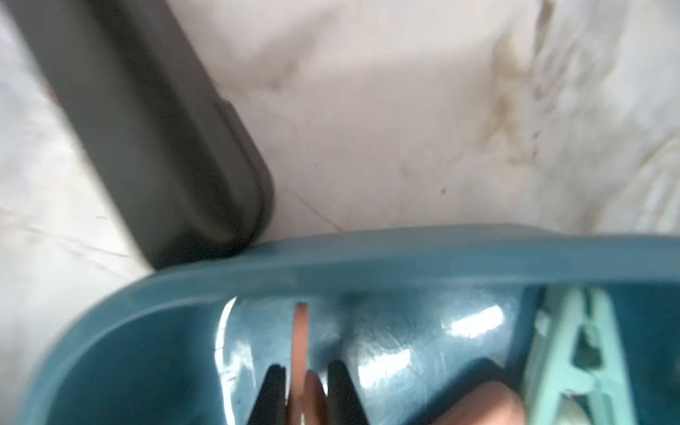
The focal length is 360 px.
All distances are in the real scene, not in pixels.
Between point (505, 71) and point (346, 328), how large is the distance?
0.093 m

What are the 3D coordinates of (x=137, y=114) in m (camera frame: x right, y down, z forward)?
(-0.051, -0.023, 0.083)

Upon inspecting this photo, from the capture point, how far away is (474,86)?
0.114m

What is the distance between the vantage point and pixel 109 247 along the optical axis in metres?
0.133

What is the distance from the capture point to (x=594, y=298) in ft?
0.354

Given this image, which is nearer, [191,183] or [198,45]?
[191,183]

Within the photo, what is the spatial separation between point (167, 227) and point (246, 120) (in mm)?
49

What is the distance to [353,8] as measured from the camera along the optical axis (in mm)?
112

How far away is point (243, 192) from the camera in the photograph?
10.3 centimetres

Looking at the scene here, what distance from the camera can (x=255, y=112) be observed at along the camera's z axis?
120 millimetres

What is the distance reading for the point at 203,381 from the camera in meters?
0.128

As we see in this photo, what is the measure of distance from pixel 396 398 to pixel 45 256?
0.476ft

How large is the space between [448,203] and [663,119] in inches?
2.54

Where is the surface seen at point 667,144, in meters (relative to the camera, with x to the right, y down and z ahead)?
(0.096, -0.019, 0.114)

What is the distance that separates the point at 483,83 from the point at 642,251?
0.238ft

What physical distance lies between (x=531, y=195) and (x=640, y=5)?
59 mm

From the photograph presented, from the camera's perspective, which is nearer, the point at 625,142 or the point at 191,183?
the point at 191,183

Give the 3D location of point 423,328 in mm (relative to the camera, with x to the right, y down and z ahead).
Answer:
(27, 35, 125)

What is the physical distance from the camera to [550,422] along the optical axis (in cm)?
11.4

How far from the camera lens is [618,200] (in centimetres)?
11.7

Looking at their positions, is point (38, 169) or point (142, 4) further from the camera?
point (38, 169)
